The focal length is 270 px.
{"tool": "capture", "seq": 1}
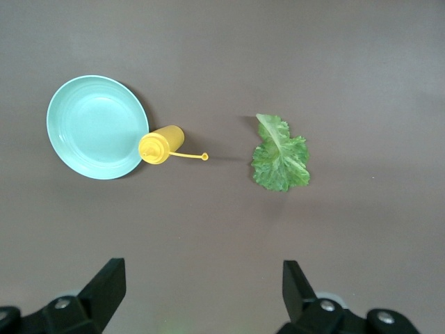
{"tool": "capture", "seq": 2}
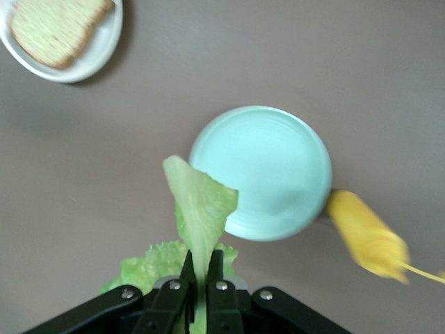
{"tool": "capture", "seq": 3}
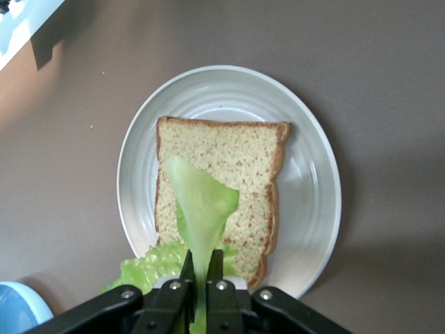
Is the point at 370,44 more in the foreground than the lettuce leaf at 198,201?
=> no
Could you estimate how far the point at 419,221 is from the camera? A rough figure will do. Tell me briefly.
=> Depth: 17cm.
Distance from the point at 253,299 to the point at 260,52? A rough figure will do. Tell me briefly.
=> Estimated: 19cm.
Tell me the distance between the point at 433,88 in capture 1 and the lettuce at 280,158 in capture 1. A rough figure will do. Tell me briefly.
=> 31cm
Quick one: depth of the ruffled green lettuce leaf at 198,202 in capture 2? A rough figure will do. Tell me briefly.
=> 15cm.
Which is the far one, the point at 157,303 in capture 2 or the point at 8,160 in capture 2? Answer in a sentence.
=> The point at 8,160 in capture 2 is more distant.
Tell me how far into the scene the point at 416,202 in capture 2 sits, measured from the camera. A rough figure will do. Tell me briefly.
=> 39cm from the camera.
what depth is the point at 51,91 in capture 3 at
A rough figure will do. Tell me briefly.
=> 35cm from the camera.
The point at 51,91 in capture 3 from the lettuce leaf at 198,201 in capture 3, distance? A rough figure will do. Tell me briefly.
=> About 32cm, straight-line.
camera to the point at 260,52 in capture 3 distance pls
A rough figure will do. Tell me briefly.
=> Somewhere near 22cm.
